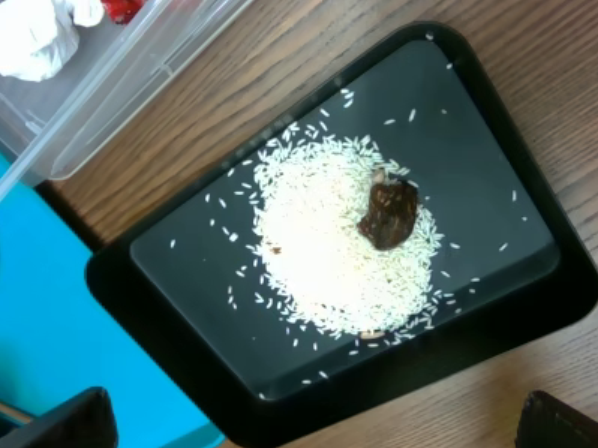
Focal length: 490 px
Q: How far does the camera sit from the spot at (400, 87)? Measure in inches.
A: Approx. 10.7 inches.
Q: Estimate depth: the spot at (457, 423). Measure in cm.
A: Approx. 36.4 centimeters.
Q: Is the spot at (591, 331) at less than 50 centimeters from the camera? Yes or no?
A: Yes.
